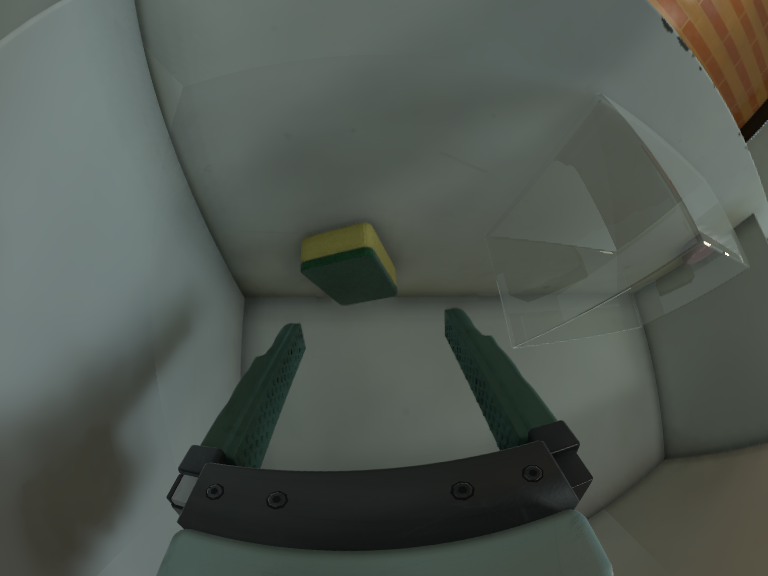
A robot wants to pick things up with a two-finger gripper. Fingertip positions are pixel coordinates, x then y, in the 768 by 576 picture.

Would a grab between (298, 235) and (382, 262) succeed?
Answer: No

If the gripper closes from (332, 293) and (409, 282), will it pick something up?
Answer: No

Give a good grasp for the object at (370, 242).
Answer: [[298, 259], [394, 239]]

